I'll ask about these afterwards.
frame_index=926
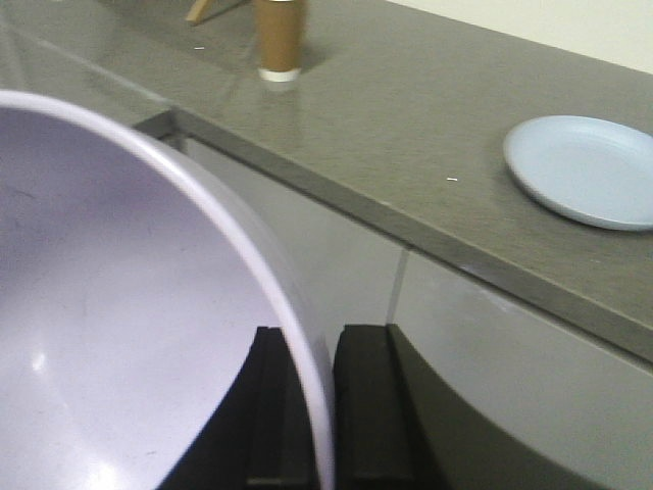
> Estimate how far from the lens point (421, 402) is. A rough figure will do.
8 cm
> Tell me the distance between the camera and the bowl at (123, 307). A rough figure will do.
16 cm
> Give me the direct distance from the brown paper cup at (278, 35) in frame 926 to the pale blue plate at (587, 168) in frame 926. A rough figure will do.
48 cm
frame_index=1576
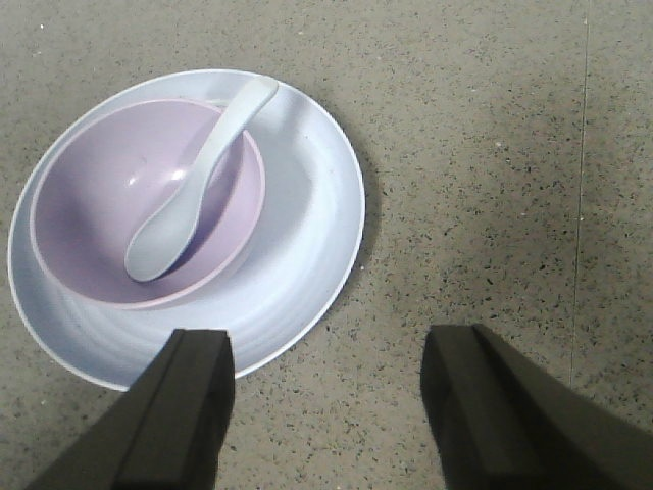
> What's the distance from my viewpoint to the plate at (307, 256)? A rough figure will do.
32 cm
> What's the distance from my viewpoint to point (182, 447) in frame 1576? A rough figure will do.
8 cm
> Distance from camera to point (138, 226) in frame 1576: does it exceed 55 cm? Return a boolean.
false
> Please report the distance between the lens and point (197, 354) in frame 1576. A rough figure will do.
10 cm
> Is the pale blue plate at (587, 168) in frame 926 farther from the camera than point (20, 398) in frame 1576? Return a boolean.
true
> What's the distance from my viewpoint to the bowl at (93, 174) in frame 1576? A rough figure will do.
32 cm
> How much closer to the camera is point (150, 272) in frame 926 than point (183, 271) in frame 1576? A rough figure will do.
17 cm
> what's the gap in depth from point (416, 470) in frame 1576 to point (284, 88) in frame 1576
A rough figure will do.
9 cm
